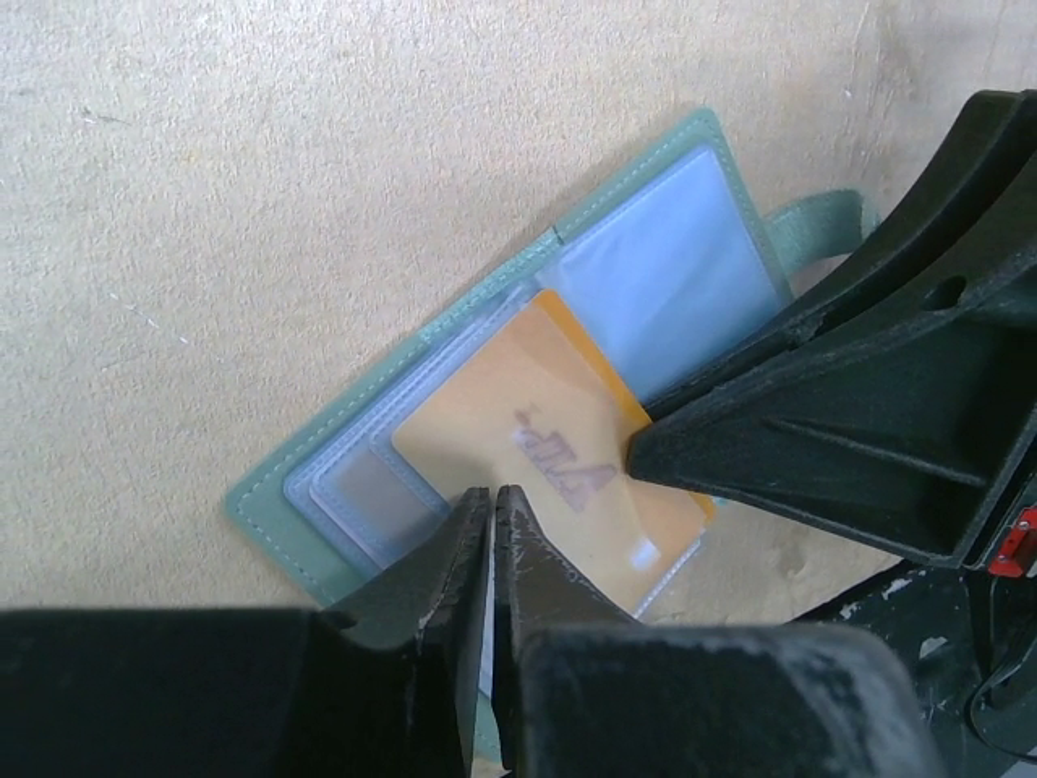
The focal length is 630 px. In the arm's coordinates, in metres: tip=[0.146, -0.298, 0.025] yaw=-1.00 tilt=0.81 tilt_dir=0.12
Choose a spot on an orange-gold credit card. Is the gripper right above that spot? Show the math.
Orange-gold credit card: pixel (519, 438)
Going straight down, the gripper lands at: (468, 484)
Offset right in the image: about 0.012 m
Offset up in the image: about 0.013 m
Image right, in the arm's axes = (cos(yaw), sin(yaw)) = (cos(-1.00), sin(-1.00)) = (0.540, -0.841)
Image up, in the arm's axes = (-sin(yaw), cos(yaw)) = (0.841, 0.540)
Move = offset right * image right + offset up * image up = 0.012 * (0.540, -0.841) + 0.013 * (0.841, 0.540) = (0.017, -0.003) m
Goal = tip + move = (0.146, -0.298) + (0.017, -0.003) = (0.163, -0.301) m
Length of the move = sqrt(0.017^2 + (-0.003)^2) = 0.017 m
Lined up (within 0.02 m)? 0.017 < 0.02, so yes
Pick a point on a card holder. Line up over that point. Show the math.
Card holder: pixel (284, 487)
Going straight down, the gripper lands at: (468, 484)
Offset right in the image: about -0.044 m
Offset up in the image: about 0.005 m
Image right, in the arm's axes = (cos(yaw), sin(yaw)) = (cos(-1.00), sin(-1.00)) = (0.540, -0.841)
Image up, in the arm's axes = (-sin(yaw), cos(yaw)) = (0.841, 0.540)
Move = offset right * image right + offset up * image up = -0.044 * (0.540, -0.841) + 0.005 * (0.841, 0.540) = (-0.020, 0.040) m
Goal = tip + move = (0.146, -0.298) + (-0.020, 0.040) = (0.126, -0.258) m
Length of the move = sqrt((-0.020)^2 + 0.040^2) = 0.045 m
Lined up before the move (within 0.02 m)? 0.045 >= 0.02, so no
